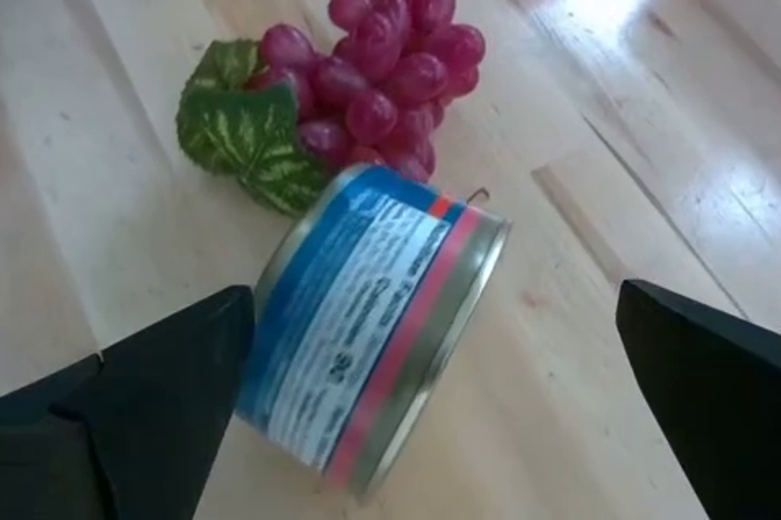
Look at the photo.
[request] Suppose another picture is butted against this photo's right edge. Is the green leaf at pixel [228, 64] nearer that shared border than the opposite edge?
[reply] No.
[request] To centre the green leaf in the next shot, should the wrist yaw left or right?
[reply] Left.
